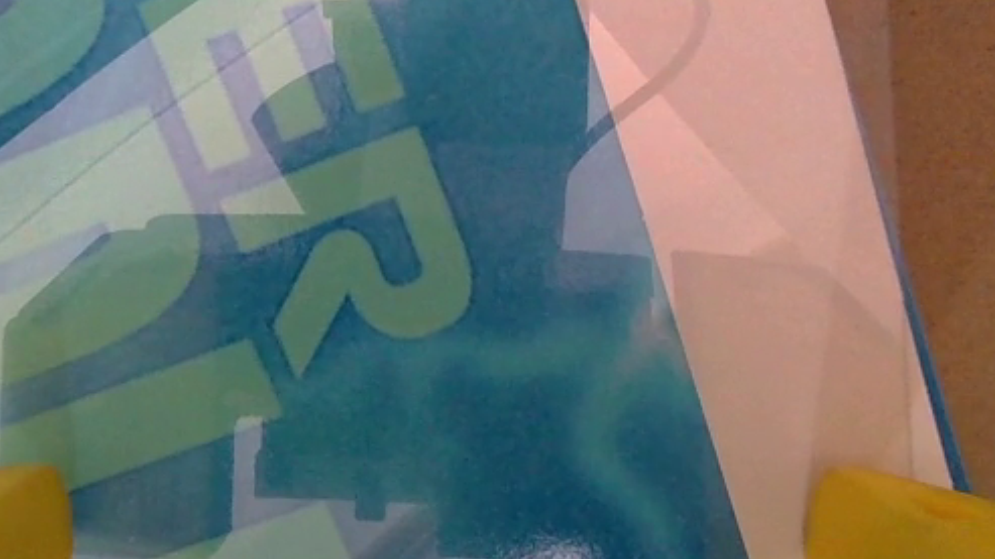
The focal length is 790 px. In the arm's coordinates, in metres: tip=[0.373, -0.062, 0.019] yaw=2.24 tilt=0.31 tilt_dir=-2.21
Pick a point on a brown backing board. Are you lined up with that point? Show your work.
Brown backing board: at (953, 35)
Where the gripper would land: (440, 494)
Gap right in the image ~ 0.057 m
Gap up in the image ~ 0.054 m
Image right, in the arm's axes = (cos(yaw), sin(yaw)) = (cos(2.24), sin(2.24)) = (-0.620, 0.784)
Image up, in the arm's axes = (-sin(yaw), cos(yaw)) = (-0.784, -0.620)
Move = gap right * image right + gap up * image up = 0.057 * (-0.620, 0.784) + 0.054 * (-0.784, -0.620) = (-0.078, 0.011) m
New position = tip + move = (0.373, -0.062) + (-0.078, 0.011) = (0.295, -0.051) m
Length of the move = sqrt((-0.078)**2 + 0.011**2) = 0.079 m
Lined up (within 0.02 m)? 0.079 >= 0.02, so no
